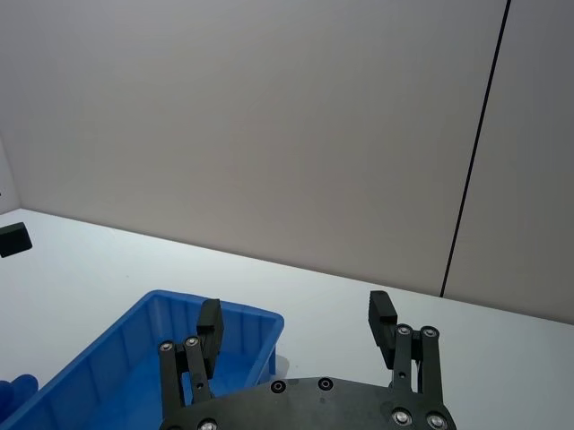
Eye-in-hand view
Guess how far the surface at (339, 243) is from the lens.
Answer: 0.599 m
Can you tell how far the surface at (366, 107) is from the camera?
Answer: 0.507 m
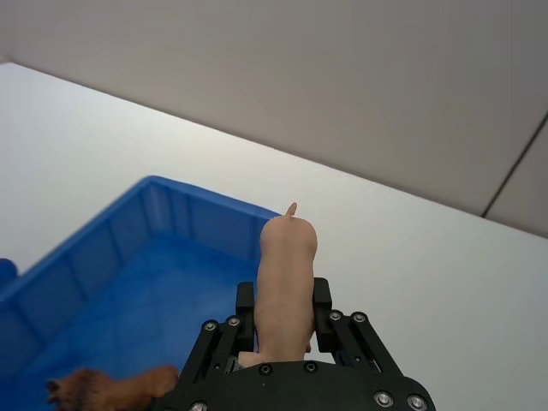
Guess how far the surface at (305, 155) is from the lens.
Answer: 0.538 m
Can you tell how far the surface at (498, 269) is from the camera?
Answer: 0.385 m
